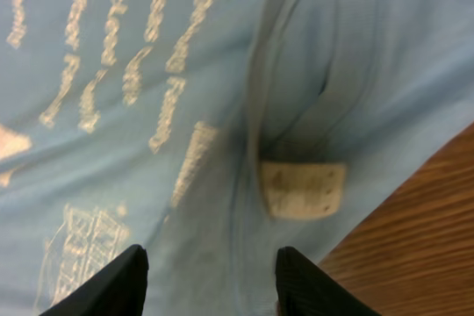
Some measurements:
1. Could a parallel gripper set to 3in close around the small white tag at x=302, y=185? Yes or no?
Yes.
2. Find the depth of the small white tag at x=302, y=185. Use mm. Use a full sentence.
From where the picture was taken, the small white tag at x=302, y=185 is about 137mm away.
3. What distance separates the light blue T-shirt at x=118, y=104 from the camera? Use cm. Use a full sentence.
Measured from the camera, the light blue T-shirt at x=118, y=104 is 14.7cm away.
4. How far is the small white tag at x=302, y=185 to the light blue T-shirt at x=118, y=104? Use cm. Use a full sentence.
The distance separating the small white tag at x=302, y=185 and the light blue T-shirt at x=118, y=104 is roughly 10.1cm.
